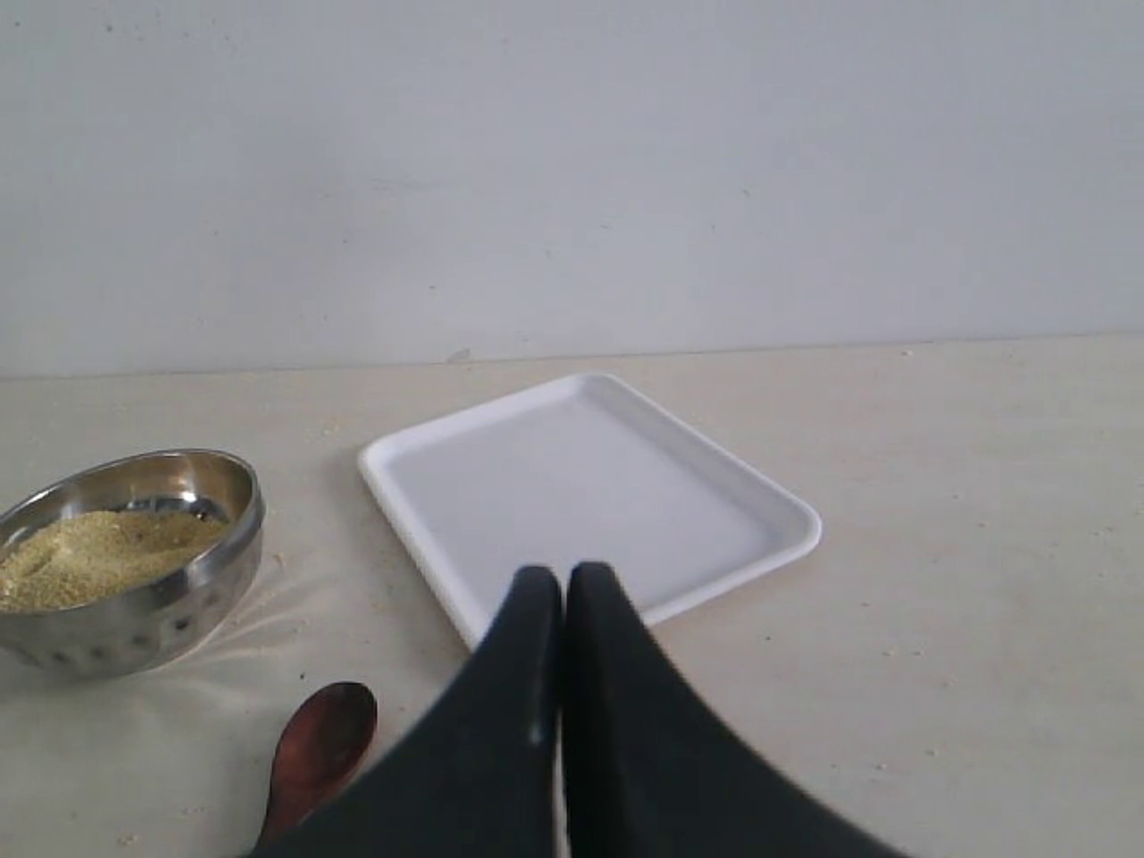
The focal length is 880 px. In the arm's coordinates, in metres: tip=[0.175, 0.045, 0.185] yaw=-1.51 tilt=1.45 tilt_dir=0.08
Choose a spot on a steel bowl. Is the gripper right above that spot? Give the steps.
Steel bowl: at (145, 617)
Going straight down, the gripper lands: below the picture
Offset right in the picture: about -0.209 m
Offset up in the picture: about 0.215 m
Picture right, in the arm's axes = (cos(yaw), sin(yaw)) = (cos(-1.51), sin(-1.51)) = (0.061, -0.998)
Picture up, in the arm's axes = (-sin(yaw), cos(yaw)) = (0.998, 0.061)
Move = offset right * picture right + offset up * picture up = -0.209 * (0.061, -0.998) + 0.215 * (0.998, 0.061) = (0.202, 0.222) m
New position = tip + move = (0.175, 0.045) + (0.202, 0.222) = (0.377, 0.267) m
Length of the move = sqrt(0.202^2 + 0.222^2) = 0.300 m
Lined up (within 0.02 m)? 0.300 >= 0.02, so no
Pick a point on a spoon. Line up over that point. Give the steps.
Spoon: at (324, 753)
Going straight down, the gripper lands: below the picture
Offset right in the picture: about -0.127 m
Offset up in the picture: about 0.167 m
Picture right, in the arm's axes = (cos(yaw), sin(yaw)) = (cos(-1.51), sin(-1.51)) = (0.061, -0.998)
Picture up, in the arm's axes = (-sin(yaw), cos(yaw)) = (0.998, 0.061)
Move = offset right * picture right + offset up * picture up = -0.127 * (0.061, -0.998) + 0.167 * (0.998, 0.061) = (0.159, 0.137) m
New position = tip + move = (0.175, 0.045) + (0.159, 0.137) = (0.334, 0.182) m
Length of the move = sqrt(0.159^2 + 0.137^2) = 0.210 m
Lined up to begin with (within 0.02 m)? 0.210 >= 0.02, so no
